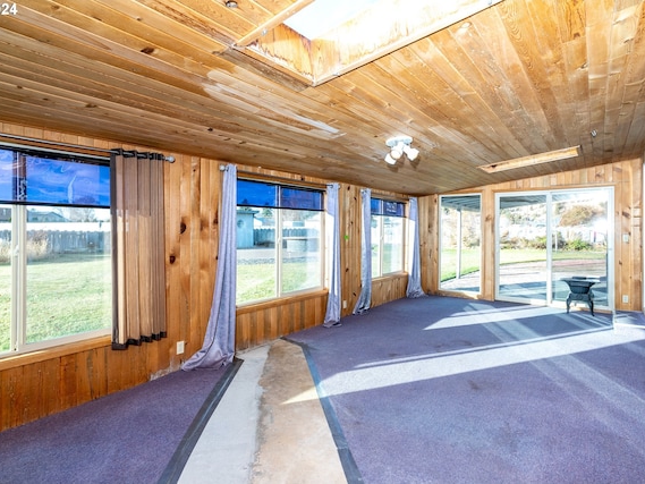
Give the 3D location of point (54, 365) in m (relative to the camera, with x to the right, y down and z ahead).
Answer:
(-2.08, 0.96, 2.62)

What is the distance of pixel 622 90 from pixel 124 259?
413 cm

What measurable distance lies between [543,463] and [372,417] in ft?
3.52

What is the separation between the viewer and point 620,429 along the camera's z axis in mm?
2244

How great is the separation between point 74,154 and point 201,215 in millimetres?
1166

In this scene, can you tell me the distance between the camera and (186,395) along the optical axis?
287 cm

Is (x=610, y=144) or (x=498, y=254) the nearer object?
(x=610, y=144)

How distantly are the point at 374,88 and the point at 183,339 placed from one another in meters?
2.96

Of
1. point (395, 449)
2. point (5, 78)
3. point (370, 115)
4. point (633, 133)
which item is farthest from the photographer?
point (633, 133)

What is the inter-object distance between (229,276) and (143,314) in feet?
3.01

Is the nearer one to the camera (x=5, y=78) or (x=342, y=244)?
(x=5, y=78)

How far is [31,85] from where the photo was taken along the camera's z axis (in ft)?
5.93

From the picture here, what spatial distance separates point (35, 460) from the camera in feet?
6.80

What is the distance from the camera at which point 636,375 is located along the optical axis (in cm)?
305

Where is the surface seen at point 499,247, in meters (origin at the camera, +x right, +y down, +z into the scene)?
(3.43, 0.11, 6.35)

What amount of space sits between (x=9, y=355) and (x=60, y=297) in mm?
507

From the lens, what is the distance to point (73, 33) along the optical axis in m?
1.38

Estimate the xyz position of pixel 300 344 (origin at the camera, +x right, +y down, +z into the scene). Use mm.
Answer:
(-267, 1277, 4155)

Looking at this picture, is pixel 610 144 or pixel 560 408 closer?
pixel 560 408

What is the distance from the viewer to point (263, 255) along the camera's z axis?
14.3 feet

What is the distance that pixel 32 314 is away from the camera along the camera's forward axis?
2.64 m

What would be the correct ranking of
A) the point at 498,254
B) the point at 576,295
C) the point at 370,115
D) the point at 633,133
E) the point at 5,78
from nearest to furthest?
the point at 5,78, the point at 370,115, the point at 633,133, the point at 576,295, the point at 498,254

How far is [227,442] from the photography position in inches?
87.2
